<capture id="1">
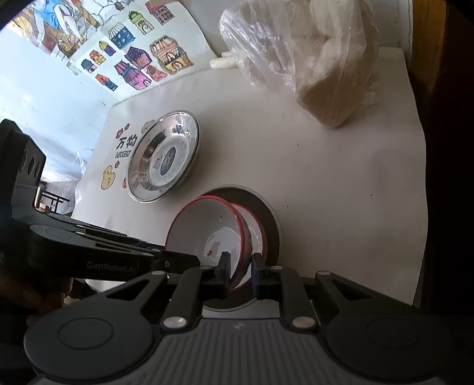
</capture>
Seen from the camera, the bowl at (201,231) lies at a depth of 0.184 m.
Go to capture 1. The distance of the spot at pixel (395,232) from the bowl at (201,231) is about 0.185 m.
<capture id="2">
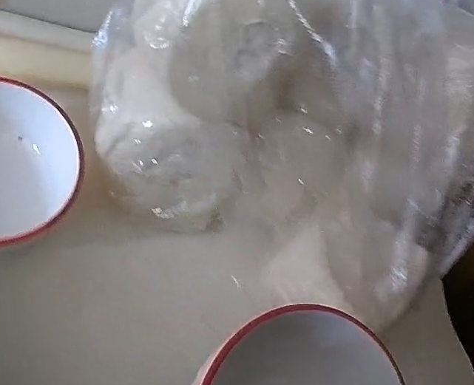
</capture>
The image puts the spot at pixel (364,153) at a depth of 0.203 m.
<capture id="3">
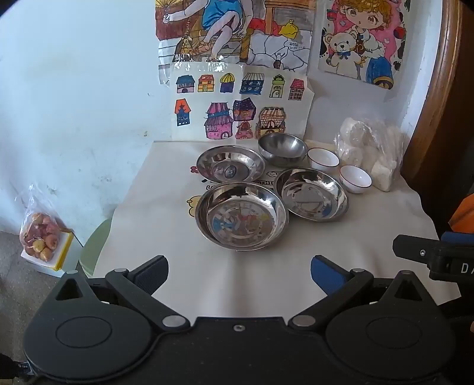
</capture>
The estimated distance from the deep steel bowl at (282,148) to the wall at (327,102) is 0.190 m.
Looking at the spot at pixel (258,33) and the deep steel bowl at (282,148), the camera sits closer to the spot at pixel (258,33).
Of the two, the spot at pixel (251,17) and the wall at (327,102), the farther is the wall at (327,102).
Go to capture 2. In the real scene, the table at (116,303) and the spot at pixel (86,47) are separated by 0.143 m, point to point.
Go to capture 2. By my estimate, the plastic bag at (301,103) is 0.216 m from the camera.
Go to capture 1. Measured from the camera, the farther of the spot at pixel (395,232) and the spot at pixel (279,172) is the spot at pixel (279,172).
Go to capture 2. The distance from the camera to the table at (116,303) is 0.251 m.
